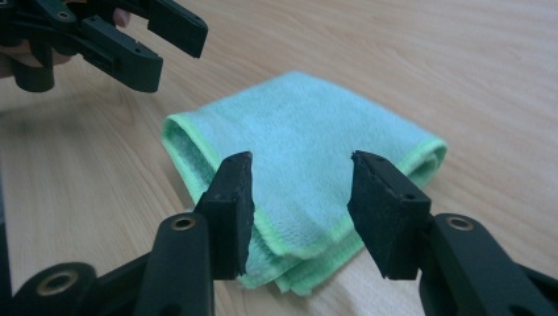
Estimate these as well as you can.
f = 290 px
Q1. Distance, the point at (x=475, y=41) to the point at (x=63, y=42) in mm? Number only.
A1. 327

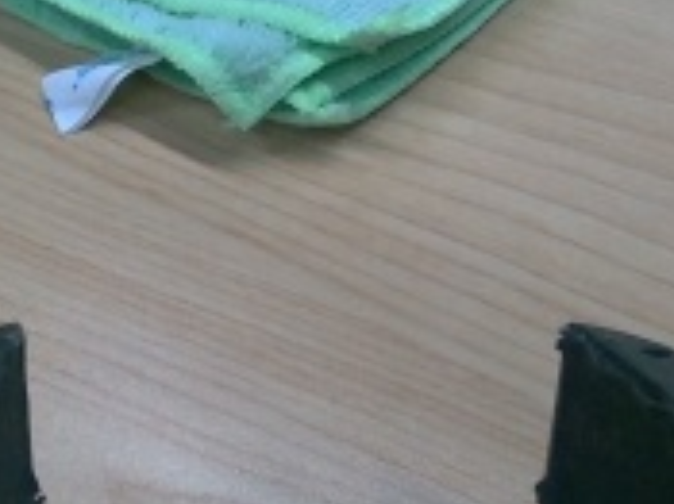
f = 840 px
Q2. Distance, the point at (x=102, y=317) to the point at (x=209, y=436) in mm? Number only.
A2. 35

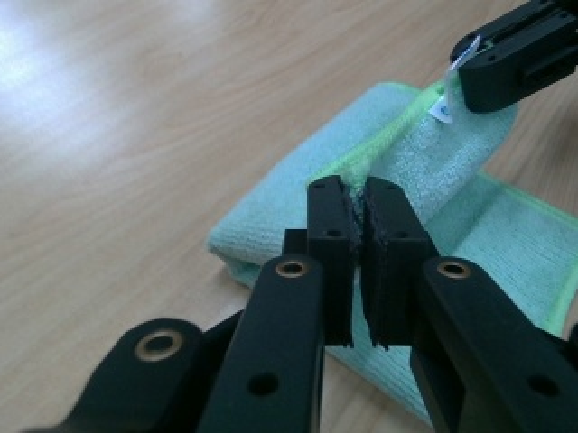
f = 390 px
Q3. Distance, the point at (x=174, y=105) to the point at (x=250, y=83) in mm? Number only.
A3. 49

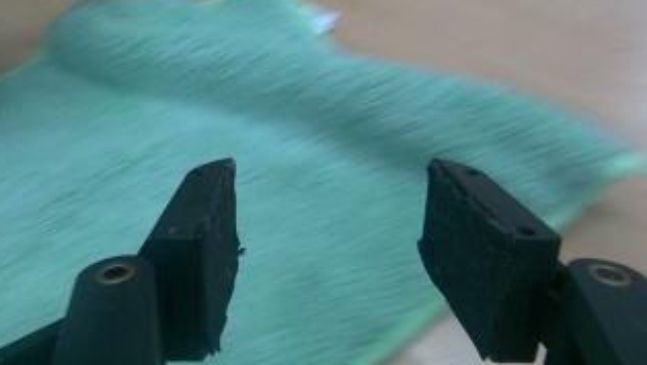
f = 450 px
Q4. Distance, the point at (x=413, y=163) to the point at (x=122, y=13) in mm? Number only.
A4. 183

